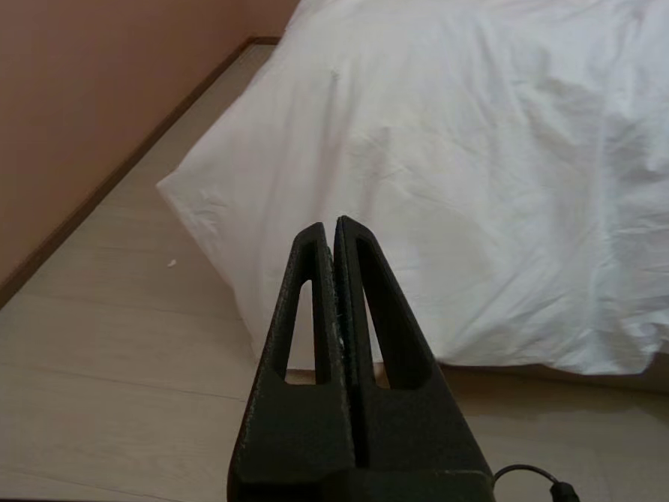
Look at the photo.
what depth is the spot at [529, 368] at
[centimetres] about 90.4 centimetres
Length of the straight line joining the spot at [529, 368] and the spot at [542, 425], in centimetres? about 9.8 centimetres
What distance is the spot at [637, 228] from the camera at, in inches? about 23.5 inches
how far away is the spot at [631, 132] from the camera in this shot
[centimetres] about 56.6 centimetres
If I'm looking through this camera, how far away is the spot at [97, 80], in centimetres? about 137.5 centimetres
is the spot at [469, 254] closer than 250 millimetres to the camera no
